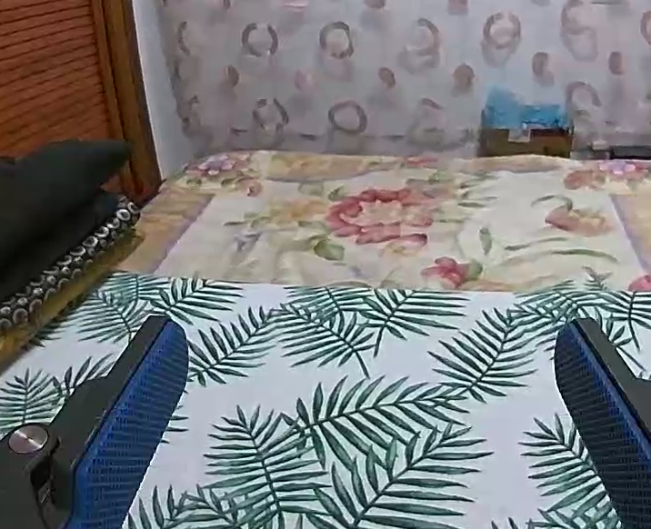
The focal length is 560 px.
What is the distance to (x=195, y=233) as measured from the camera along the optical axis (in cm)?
126.4

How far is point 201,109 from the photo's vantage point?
2.229 metres

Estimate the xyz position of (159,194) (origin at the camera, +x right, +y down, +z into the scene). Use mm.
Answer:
(-440, -176, 1469)

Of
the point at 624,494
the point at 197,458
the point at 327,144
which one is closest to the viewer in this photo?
the point at 624,494

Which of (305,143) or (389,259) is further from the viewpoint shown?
(305,143)

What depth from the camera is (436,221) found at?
3.959 feet

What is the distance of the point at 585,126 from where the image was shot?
6.317 feet

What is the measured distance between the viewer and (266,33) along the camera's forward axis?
2.019 meters

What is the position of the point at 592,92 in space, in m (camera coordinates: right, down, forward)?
(0.968, -0.607, 1.859)

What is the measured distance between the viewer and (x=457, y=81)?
1.967m

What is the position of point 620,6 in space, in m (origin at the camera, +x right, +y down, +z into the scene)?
(1.038, -0.884, 1.680)

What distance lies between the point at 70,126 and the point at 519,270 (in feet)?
3.148

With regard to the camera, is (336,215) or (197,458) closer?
(197,458)

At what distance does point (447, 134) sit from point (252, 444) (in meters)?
1.856

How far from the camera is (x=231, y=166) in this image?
1618 mm

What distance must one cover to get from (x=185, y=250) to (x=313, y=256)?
0.914 ft

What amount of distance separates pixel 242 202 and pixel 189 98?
1.031 meters

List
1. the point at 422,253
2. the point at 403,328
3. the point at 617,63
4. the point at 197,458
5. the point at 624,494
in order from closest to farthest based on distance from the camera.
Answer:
the point at 624,494, the point at 197,458, the point at 403,328, the point at 422,253, the point at 617,63

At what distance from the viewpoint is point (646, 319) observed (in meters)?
0.445

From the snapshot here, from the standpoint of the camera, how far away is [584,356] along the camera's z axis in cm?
11.6

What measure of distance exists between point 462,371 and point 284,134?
6.192 feet

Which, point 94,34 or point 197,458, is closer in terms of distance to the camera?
point 197,458

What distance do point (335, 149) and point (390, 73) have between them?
0.370m
